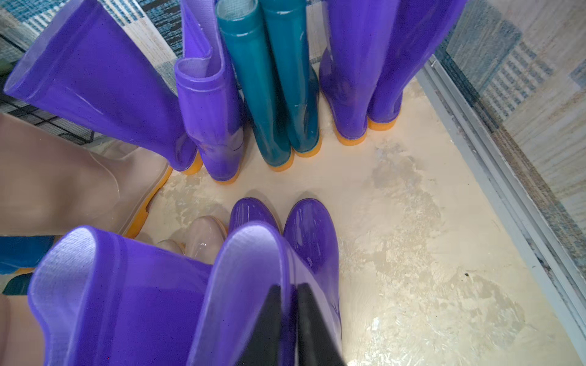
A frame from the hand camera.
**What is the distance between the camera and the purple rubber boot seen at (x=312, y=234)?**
31.8 cm

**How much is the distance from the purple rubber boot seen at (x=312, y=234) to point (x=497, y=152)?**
35.5 cm

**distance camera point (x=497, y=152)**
36.0 cm

